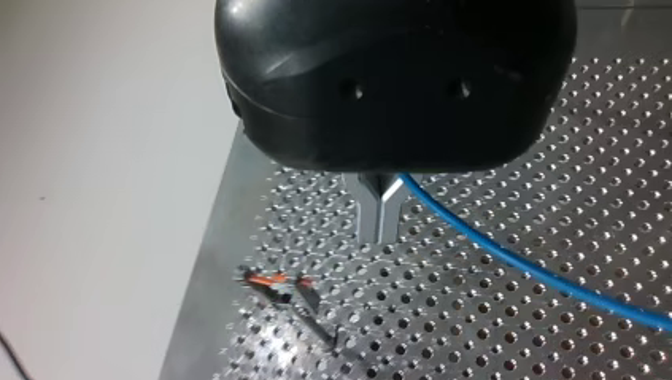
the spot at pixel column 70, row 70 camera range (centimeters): 60
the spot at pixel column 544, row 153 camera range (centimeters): 43
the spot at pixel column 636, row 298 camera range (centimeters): 36
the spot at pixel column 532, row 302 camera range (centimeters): 37
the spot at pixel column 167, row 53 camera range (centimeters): 59
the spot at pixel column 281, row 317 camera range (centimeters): 40
